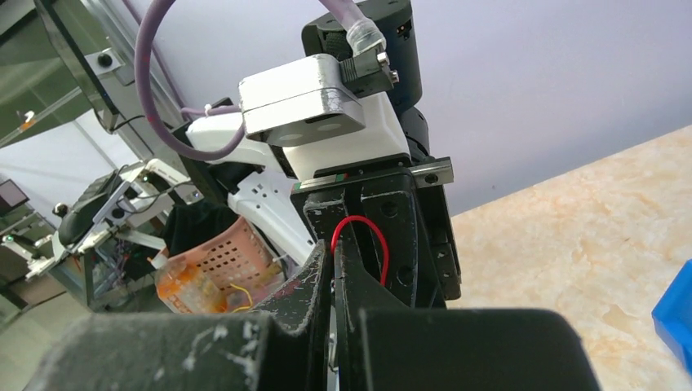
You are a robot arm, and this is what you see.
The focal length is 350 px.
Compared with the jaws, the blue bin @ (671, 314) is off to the right.
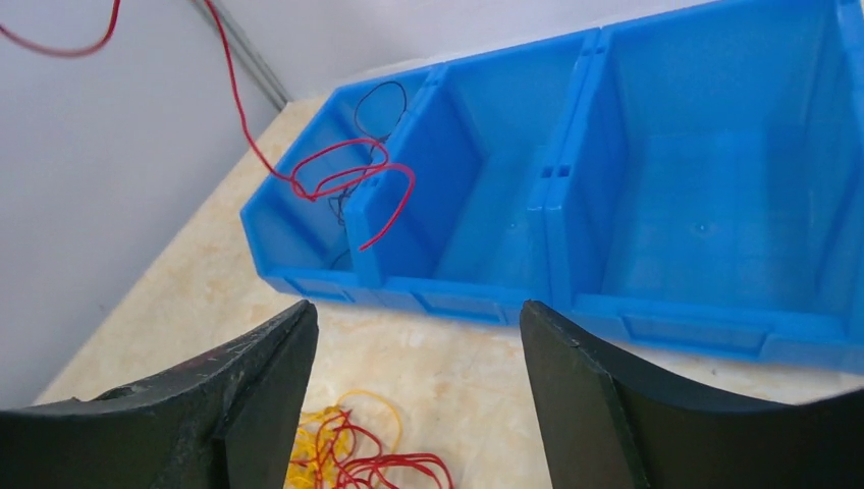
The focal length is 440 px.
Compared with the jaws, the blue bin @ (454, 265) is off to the right.
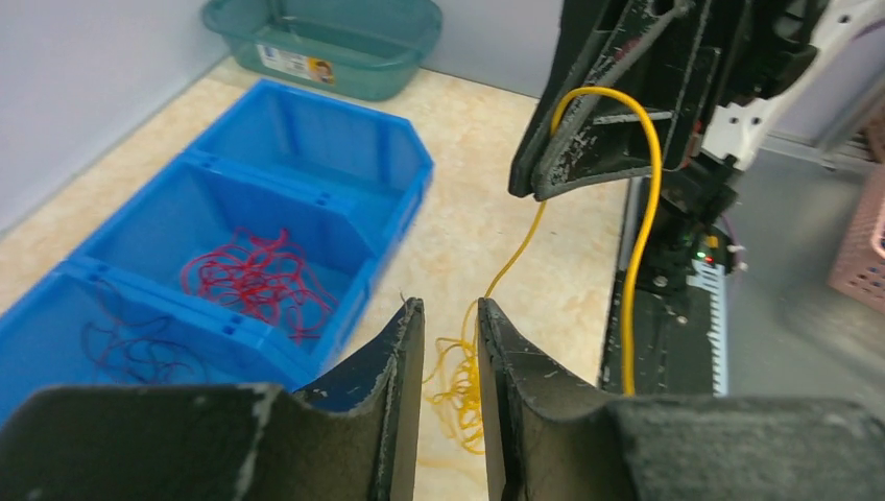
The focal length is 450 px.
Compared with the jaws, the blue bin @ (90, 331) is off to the left.
